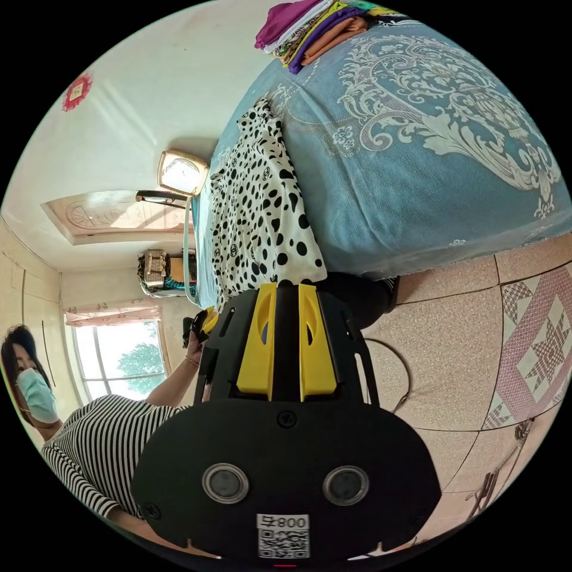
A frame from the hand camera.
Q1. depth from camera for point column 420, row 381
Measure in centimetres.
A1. 49.2 cm

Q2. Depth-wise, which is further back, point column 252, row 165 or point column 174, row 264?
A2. point column 174, row 264

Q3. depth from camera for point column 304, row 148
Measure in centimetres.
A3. 23.4 cm

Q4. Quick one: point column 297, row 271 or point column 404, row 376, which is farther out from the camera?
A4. point column 404, row 376

